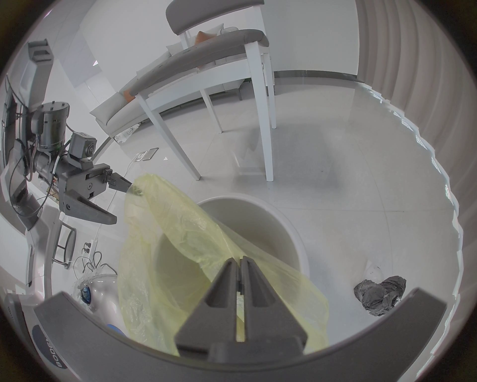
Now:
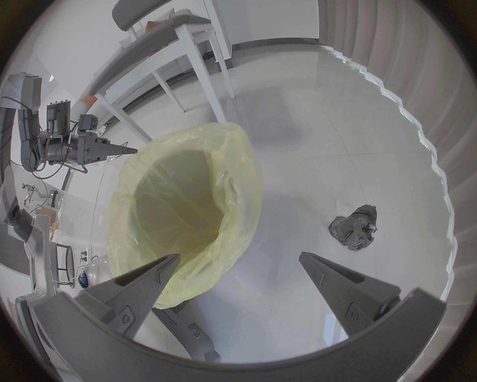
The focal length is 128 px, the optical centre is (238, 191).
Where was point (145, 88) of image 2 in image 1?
[186, 98]
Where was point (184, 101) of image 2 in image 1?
[223, 120]
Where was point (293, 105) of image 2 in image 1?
[335, 148]
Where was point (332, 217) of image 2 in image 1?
[360, 278]
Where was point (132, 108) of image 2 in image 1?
[168, 114]
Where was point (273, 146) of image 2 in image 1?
[314, 192]
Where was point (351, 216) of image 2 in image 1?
[380, 284]
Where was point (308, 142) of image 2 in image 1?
[349, 193]
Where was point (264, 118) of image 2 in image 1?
[306, 158]
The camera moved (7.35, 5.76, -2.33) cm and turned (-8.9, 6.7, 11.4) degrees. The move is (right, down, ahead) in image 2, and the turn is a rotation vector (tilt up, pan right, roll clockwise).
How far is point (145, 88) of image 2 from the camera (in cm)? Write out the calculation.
In image 1: (186, 98)
Lens distortion: too large to triangulate
Estimated depth: about 87.3 cm
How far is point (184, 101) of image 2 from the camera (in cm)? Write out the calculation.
In image 1: (223, 120)
Lens distortion: too large to triangulate
Estimated depth: about 79.1 cm
